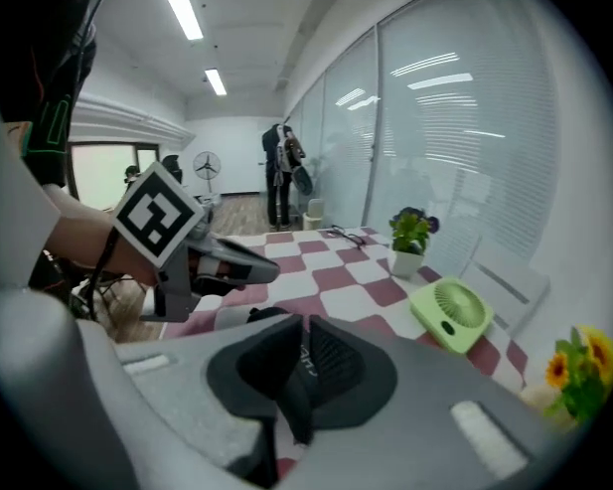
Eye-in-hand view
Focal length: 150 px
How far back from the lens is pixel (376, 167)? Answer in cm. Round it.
102 centimetres, roughly.
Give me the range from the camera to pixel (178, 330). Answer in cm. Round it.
About 17 centimetres from the camera.
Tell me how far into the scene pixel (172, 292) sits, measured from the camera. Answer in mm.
Its depth is about 114 millimetres.
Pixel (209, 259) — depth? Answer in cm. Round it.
About 14 centimetres.
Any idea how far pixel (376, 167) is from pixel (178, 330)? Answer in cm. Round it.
That's roughly 134 centimetres.
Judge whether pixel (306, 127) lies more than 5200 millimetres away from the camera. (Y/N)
N
